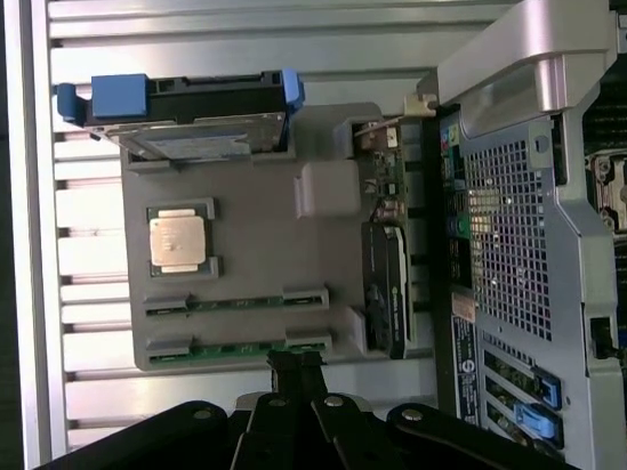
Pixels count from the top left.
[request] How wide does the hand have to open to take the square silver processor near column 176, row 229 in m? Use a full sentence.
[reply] Side to side, the width of the square silver processor near column 176, row 229 is about 0.043m.
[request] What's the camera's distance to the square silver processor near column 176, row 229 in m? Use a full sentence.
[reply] The square silver processor near column 176, row 229 is at a depth of 0.354m.
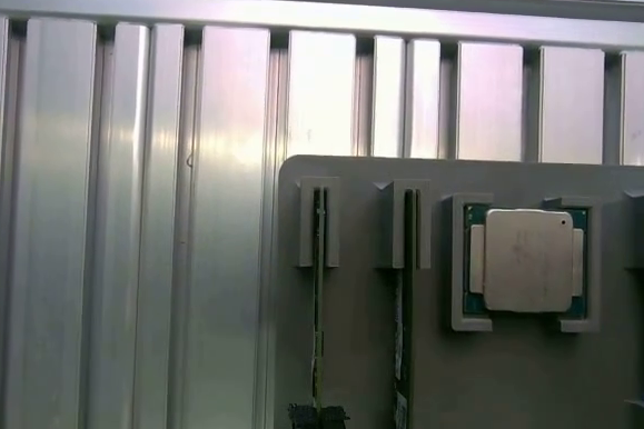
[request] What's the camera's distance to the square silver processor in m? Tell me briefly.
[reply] The square silver processor is at a depth of 0.182m.
